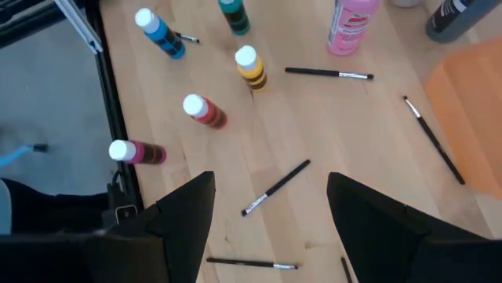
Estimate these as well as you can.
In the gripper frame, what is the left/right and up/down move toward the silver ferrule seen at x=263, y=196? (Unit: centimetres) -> 1.0 cm right, 16.2 cm down
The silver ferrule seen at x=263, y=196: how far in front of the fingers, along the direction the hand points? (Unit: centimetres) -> about 23.7 cm
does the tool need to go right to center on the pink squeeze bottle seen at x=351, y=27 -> yep
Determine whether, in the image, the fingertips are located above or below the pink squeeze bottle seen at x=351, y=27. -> below
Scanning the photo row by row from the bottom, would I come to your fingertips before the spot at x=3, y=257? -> nope
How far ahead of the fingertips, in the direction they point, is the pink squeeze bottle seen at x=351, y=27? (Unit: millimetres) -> about 250 mm
